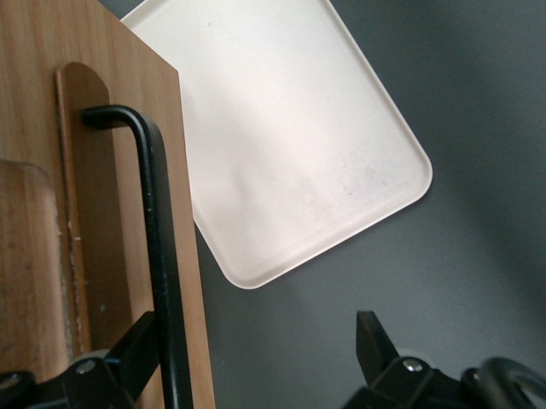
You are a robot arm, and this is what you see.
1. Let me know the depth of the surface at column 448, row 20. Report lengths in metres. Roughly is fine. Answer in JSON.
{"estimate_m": 0.36}
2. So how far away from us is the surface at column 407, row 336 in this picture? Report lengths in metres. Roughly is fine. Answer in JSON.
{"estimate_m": 0.37}
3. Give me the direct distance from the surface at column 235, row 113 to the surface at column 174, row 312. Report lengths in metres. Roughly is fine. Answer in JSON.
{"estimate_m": 0.32}
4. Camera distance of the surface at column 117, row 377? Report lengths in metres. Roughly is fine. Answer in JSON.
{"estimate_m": 0.11}
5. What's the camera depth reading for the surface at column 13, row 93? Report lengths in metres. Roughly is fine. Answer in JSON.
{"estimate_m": 0.12}
